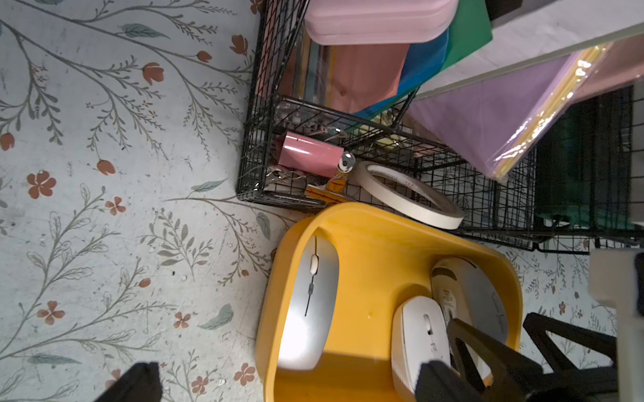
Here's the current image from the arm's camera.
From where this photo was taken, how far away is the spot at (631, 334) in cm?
Somewhere near 16.7 centimeters.

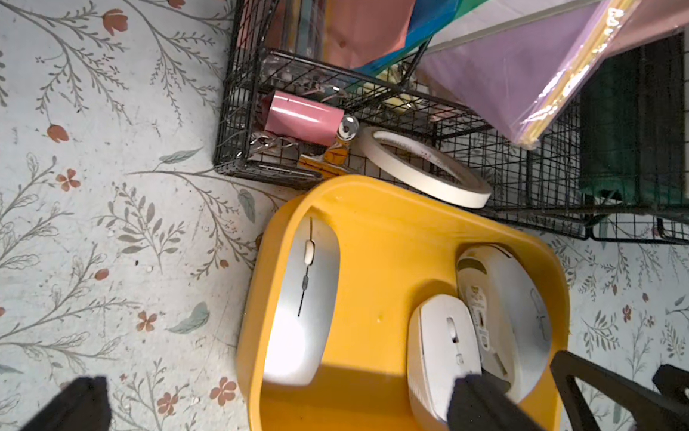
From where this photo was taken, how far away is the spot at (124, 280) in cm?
Somewhere near 23.2 centimeters.

